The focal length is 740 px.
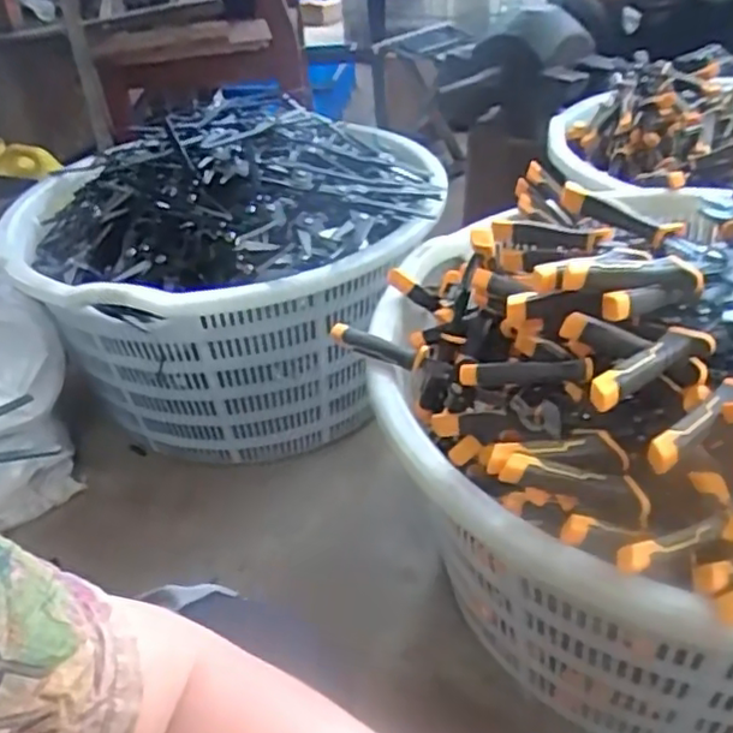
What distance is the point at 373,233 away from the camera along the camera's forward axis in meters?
0.937

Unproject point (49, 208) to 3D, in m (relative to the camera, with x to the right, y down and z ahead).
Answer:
(-0.535, -0.267, 1.250)

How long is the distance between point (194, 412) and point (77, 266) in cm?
24.2

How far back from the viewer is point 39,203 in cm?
124.6

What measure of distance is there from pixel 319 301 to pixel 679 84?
0.730 m

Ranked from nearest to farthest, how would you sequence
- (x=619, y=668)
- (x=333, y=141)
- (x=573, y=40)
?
(x=619, y=668)
(x=333, y=141)
(x=573, y=40)

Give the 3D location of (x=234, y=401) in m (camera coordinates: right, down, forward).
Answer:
(-0.176, 0.047, 0.988)

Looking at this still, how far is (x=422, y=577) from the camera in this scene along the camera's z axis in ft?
3.015

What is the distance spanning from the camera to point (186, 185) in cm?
98.5

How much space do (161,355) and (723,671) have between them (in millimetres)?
691

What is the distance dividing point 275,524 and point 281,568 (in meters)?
0.067

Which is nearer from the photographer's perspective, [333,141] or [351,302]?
[351,302]

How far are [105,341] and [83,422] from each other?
0.687ft

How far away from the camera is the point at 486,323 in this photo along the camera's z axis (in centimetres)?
75.4

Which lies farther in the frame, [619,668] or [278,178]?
[278,178]

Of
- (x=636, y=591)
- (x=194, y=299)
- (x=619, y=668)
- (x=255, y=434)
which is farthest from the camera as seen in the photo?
(x=255, y=434)

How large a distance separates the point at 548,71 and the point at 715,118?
36.8cm

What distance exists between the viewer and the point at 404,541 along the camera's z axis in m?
0.951

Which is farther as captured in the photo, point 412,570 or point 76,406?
point 76,406

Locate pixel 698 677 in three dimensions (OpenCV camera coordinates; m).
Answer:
(0.245, 0.229, 0.548)

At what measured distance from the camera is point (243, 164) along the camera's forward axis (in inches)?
39.18

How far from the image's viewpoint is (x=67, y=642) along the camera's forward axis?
0.800 ft

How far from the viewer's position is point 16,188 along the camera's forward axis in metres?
1.360
